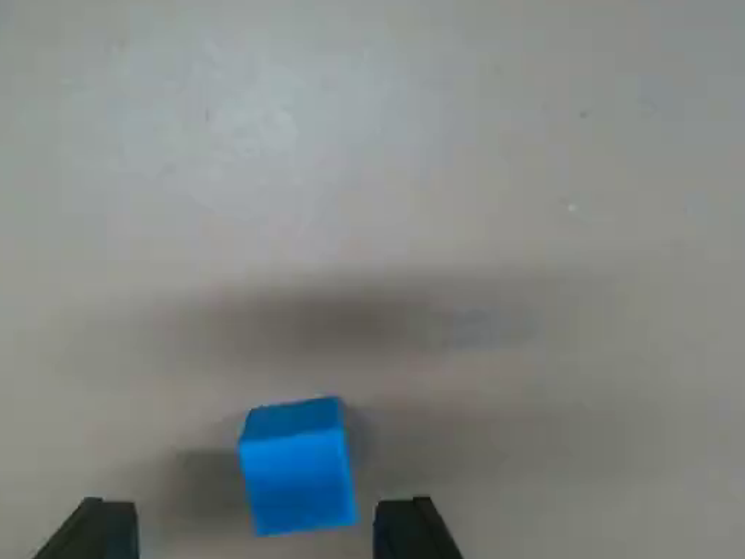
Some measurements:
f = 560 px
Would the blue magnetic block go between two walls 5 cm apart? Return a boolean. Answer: true
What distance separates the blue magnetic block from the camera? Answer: I'd say 17.7 cm.
